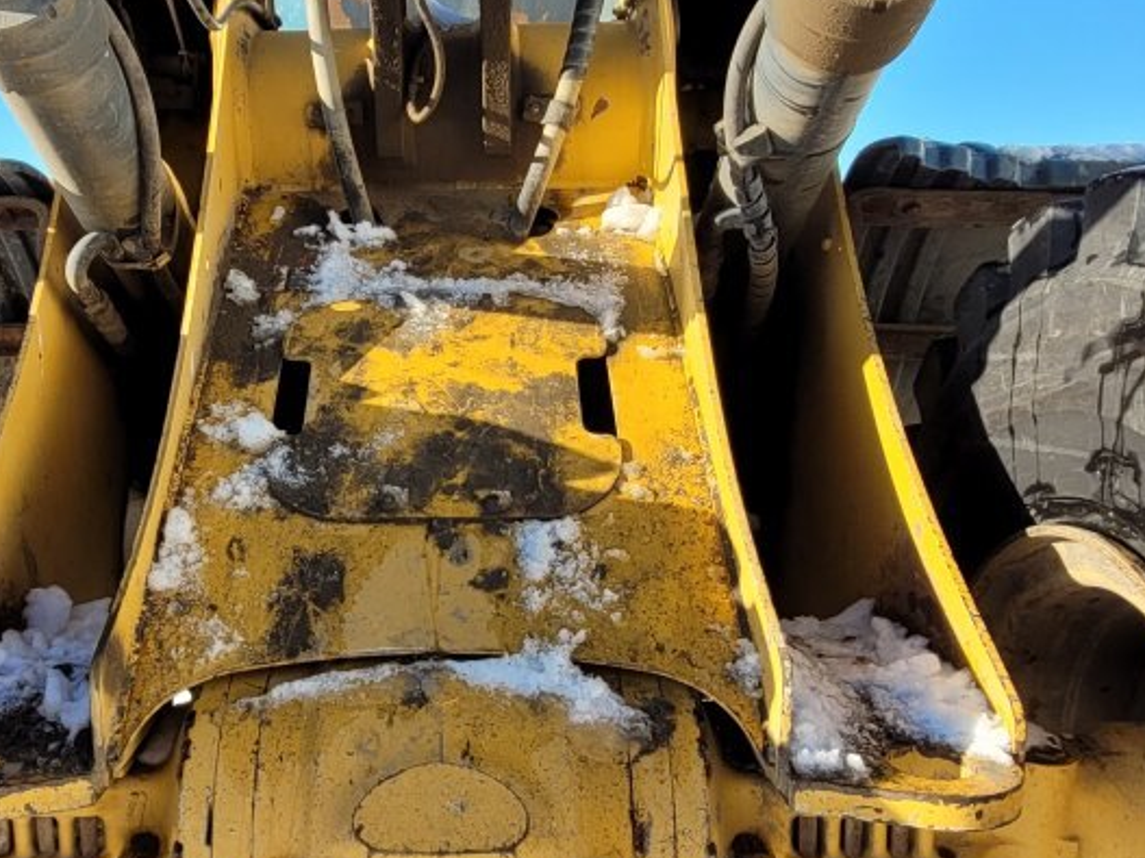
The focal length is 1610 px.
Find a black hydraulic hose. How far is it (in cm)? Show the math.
Location: (746, 172)
Opposite edges: (750, 11), (755, 324)
Span in the image = √((755 - 750)² + (324 - 11)²) = 313 px
Physical span ≈ 36.0 cm
Distance = focal length · physical span / span in the image = 1610 · 36.0 / 313 = 185.2 cm
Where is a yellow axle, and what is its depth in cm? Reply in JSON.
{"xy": [459, 602], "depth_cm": 164.2}
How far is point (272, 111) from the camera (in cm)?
221.7
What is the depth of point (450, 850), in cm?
153.7
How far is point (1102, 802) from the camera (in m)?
1.642
